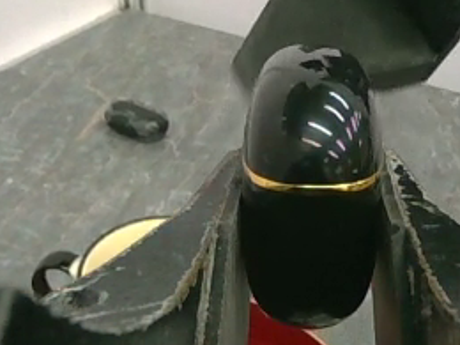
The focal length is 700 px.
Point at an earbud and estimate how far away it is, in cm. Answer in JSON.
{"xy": [312, 153], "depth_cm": 10.4}
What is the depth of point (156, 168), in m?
0.629
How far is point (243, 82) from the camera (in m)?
0.206
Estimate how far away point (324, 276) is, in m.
0.110
